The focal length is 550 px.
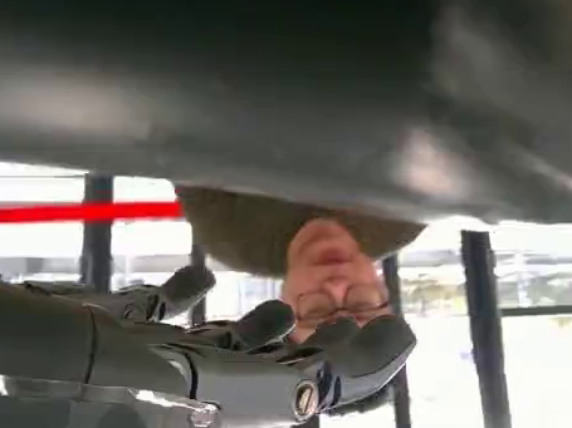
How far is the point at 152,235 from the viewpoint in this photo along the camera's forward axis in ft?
10.853

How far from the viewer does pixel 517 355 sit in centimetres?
318.1

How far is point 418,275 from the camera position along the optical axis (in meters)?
3.321

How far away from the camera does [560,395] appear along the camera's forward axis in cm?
311.4

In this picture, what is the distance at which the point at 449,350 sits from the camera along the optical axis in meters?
3.215

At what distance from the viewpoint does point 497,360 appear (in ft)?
10.385
